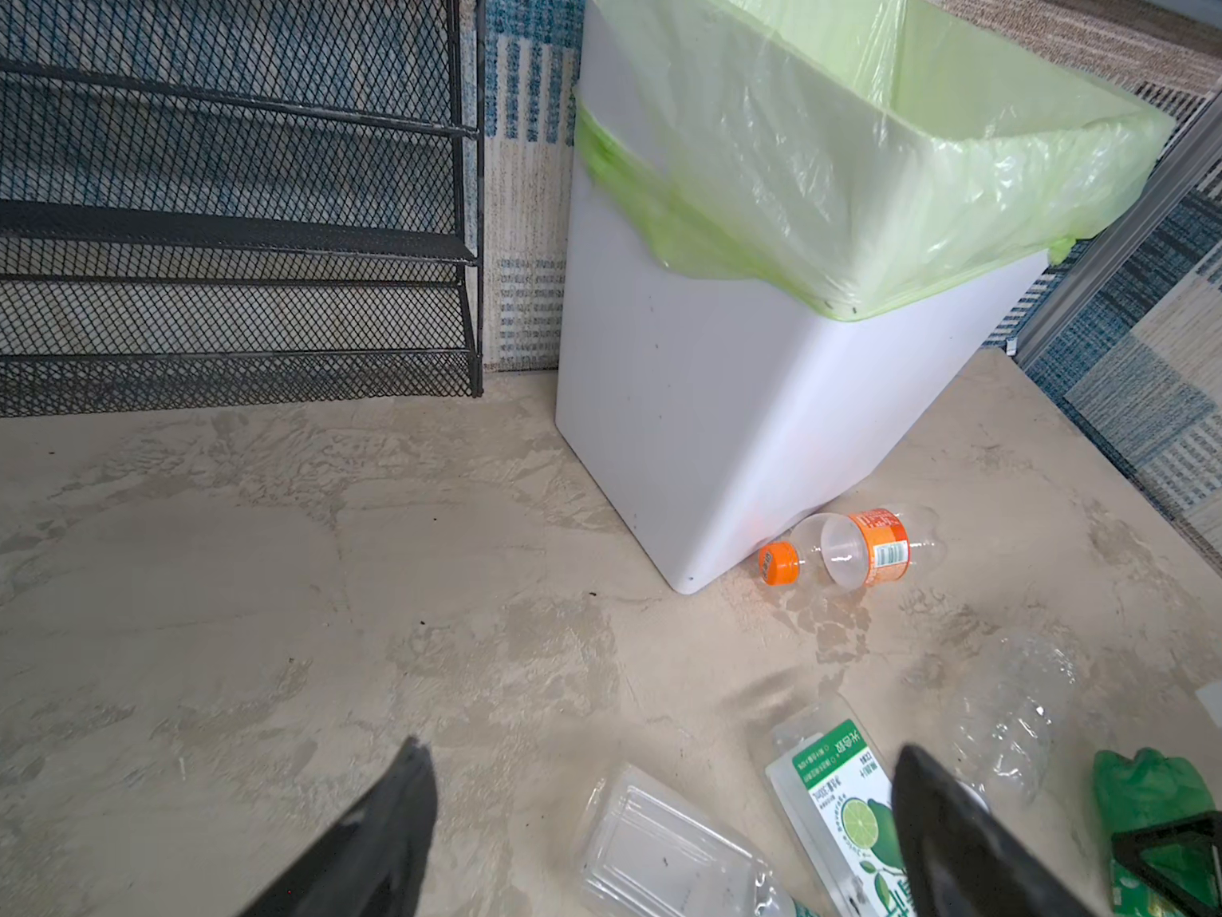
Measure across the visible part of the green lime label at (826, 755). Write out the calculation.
Actual span ~ 4.8 cm
Endpoints: (799, 775), (860, 733)
Apparent span = sqrt((860 - 799)**2 + (775 - 733)**2) = 74 px
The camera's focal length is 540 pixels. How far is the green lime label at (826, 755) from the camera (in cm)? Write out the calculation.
Distance = focal length * actual span / apparent span = 540 * 4.8 / 74 = 35.0 cm
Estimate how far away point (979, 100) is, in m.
0.377
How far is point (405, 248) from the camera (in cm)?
40.0
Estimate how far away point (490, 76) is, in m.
0.368
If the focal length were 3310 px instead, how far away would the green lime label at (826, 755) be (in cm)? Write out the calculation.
Distance = focal length * actual span / apparent span = 3310 * 4.8 / 74 = 214.7 cm
